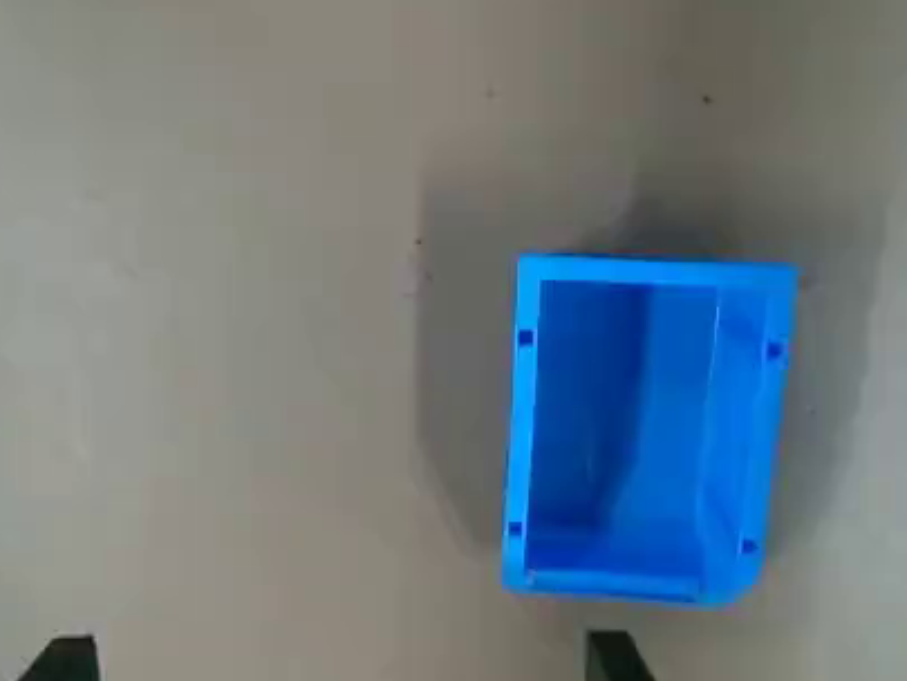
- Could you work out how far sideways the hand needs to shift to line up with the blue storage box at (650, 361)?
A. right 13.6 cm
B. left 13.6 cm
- A
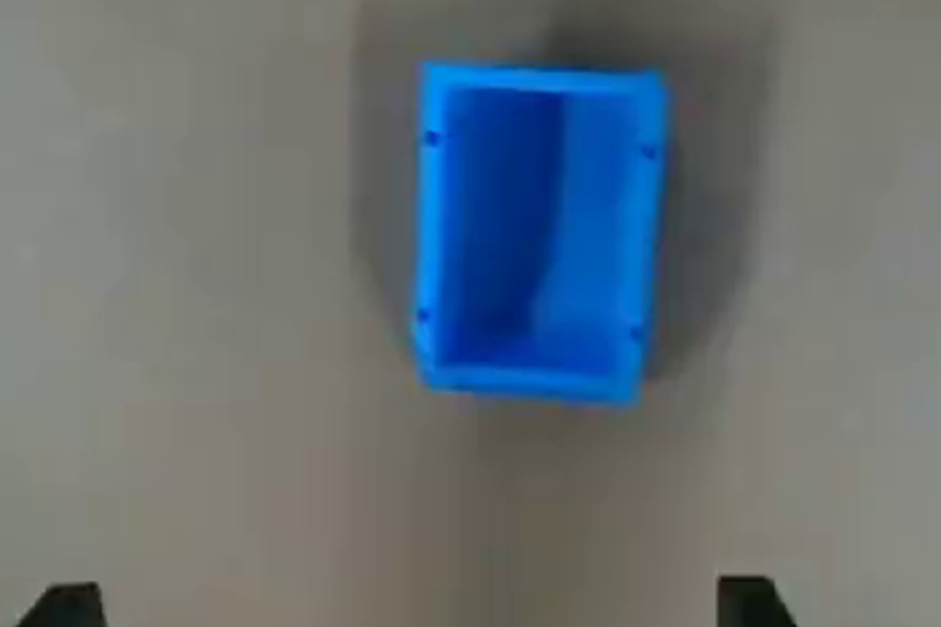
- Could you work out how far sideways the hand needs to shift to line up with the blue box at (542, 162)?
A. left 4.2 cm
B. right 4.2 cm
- B
